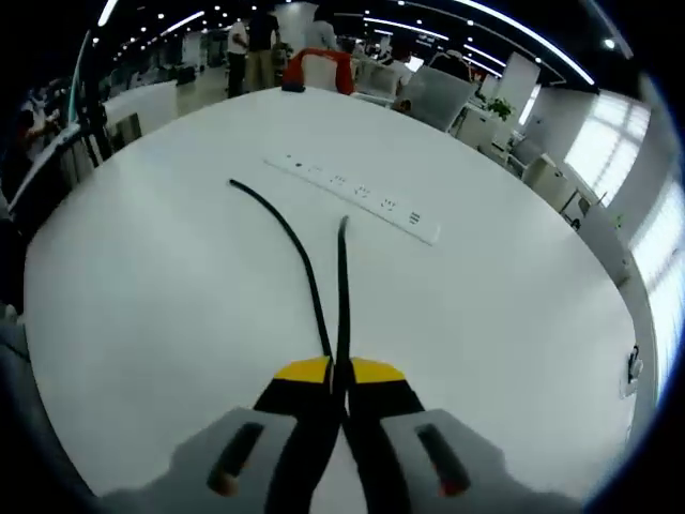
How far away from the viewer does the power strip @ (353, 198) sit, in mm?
The power strip @ (353, 198) sits about 306 mm away.
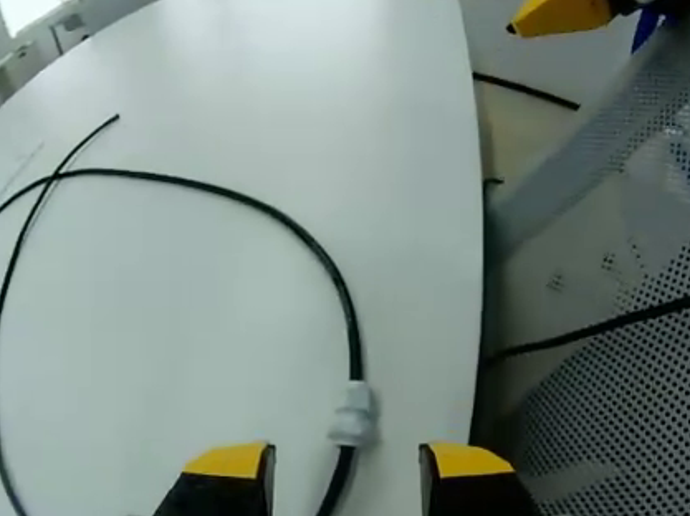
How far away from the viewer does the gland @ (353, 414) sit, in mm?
The gland @ (353, 414) sits about 159 mm away.
